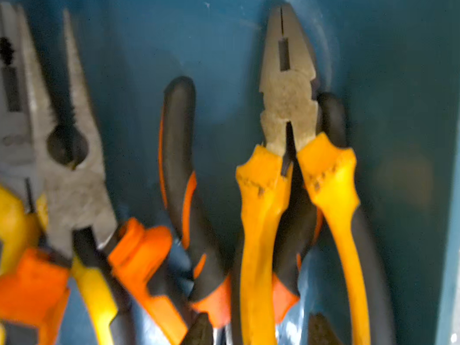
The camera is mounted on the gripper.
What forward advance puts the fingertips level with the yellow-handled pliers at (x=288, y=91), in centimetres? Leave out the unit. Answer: 5.1
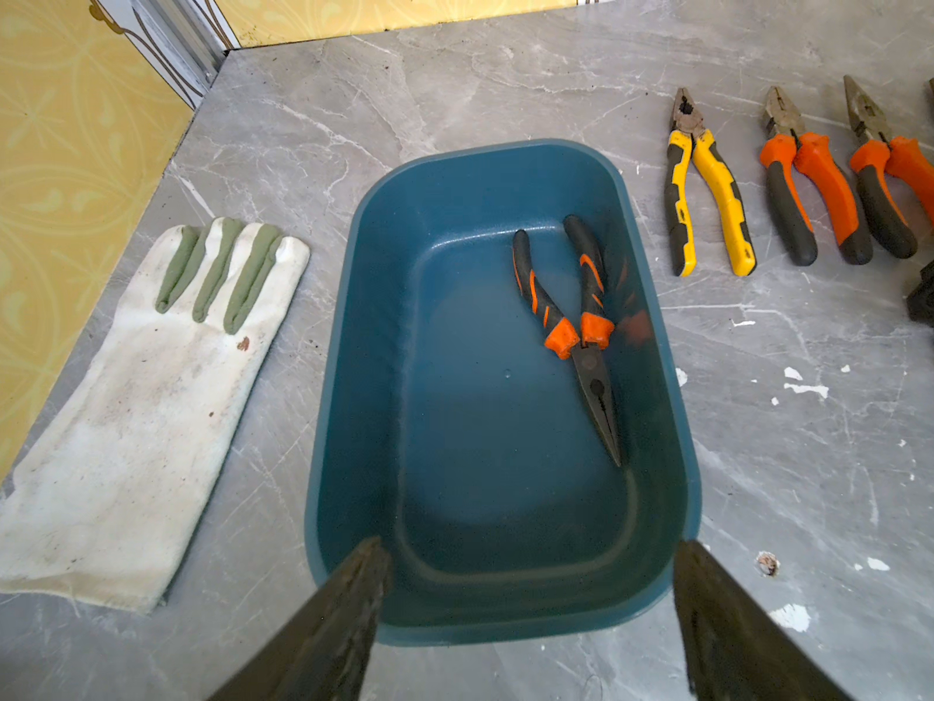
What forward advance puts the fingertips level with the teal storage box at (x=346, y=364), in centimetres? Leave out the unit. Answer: 11.1
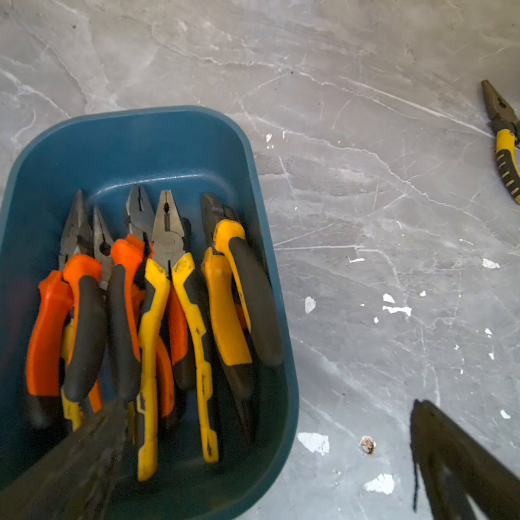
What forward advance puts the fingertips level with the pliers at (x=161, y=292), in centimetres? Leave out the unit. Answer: 10.1
